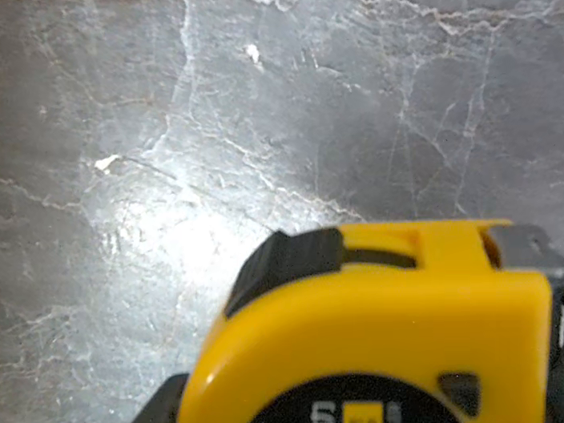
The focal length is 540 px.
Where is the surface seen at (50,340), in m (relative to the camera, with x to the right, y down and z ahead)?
(-0.064, 0.032, 0.171)

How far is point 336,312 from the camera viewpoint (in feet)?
0.241

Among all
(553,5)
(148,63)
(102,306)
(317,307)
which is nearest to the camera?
(317,307)

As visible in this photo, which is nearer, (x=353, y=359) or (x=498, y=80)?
(x=353, y=359)

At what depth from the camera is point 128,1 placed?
0.421ft

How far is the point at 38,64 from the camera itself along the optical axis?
0.139 metres

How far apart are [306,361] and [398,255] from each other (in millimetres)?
20

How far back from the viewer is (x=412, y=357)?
0.241 feet

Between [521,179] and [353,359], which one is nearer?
[353,359]

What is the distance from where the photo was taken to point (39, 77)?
14.1cm

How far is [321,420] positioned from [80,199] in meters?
0.098

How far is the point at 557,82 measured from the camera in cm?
11.3

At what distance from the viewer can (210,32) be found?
126 mm

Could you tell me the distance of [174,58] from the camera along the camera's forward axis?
131 millimetres

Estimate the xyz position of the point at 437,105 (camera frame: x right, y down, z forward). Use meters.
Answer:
(0.037, -0.023, 0.121)

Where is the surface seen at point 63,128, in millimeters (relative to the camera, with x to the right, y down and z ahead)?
(-54, -21, 145)

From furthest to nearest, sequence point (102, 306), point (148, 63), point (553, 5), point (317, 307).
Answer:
point (102, 306) → point (148, 63) → point (553, 5) → point (317, 307)

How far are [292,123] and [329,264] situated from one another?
0.058 metres

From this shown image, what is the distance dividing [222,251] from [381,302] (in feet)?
0.265

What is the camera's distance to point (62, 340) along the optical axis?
0.170 metres

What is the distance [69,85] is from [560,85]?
0.390 feet

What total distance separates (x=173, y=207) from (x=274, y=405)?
7.7 cm

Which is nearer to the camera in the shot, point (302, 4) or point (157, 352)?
point (302, 4)
